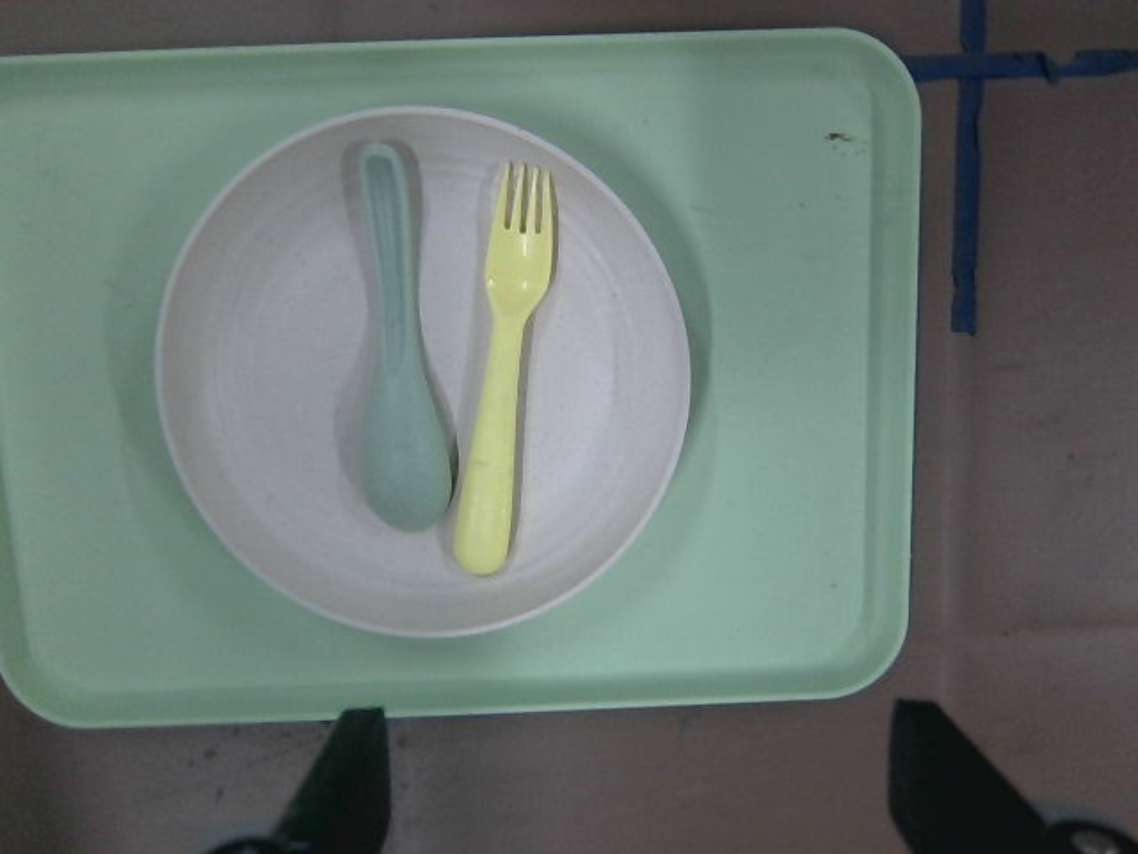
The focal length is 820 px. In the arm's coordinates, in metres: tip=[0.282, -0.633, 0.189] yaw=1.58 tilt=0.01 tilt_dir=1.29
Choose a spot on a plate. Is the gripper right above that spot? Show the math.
Plate: at (262, 324)
Where the gripper would land: (599, 525)
Offset right in the image ≈ -0.132 m
Offset up in the image ≈ 0.084 m
Image right, in the arm's axes = (cos(yaw), sin(yaw)) = (cos(1.58), sin(1.58)) = (-0.009, 1.000)
Image up, in the arm's axes = (-sin(yaw), cos(yaw)) = (-1.000, -0.009)
Move = offset right * image right + offset up * image up = -0.132 * (-0.009, 1.000) + 0.084 * (-1.000, -0.009) = (-0.083, -0.133) m
Target = tip + move = (0.282, -0.633) + (-0.083, -0.133) = (0.199, -0.766) m
Length of the move = sqrt((-0.083)^2 + (-0.133)^2) = 0.157 m
Lined up (within 0.02 m)? 0.157 >= 0.02, so no
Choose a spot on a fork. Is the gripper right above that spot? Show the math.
Fork: at (523, 230)
Where the gripper would land: (599, 525)
Offset right in the image ≈ -0.029 m
Offset up in the image ≈ 0.119 m
Image right, in the arm's axes = (cos(yaw), sin(yaw)) = (cos(1.58), sin(1.58)) = (-0.009, 1.000)
Image up, in the arm's axes = (-sin(yaw), cos(yaw)) = (-1.000, -0.009)
Move = offset right * image right + offset up * image up = -0.029 * (-0.009, 1.000) + 0.119 * (-1.000, -0.009) = (-0.119, -0.030) m
Target = tip + move = (0.282, -0.633) + (-0.119, -0.030) = (0.163, -0.663) m
Length of the move = sqrt((-0.119)^2 + (-0.030)^2) = 0.123 m
Lined up (within 0.02 m)? 0.123 >= 0.02, so no
